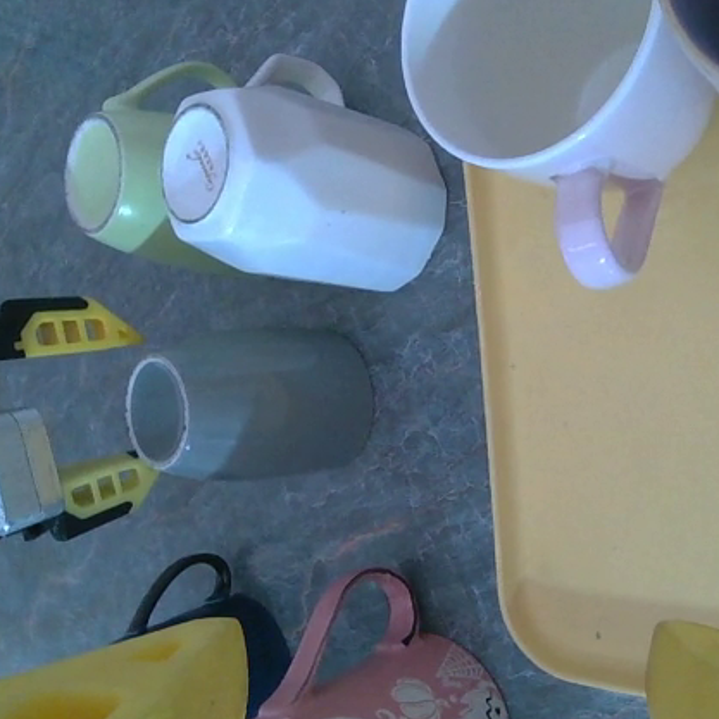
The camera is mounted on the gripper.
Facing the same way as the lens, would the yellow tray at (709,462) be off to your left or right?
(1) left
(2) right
2
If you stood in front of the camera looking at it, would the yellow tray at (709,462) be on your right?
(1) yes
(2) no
2
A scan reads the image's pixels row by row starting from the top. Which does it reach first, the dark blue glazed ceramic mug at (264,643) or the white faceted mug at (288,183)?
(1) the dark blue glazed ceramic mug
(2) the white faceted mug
2
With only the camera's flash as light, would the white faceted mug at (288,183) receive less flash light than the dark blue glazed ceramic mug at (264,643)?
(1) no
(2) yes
1
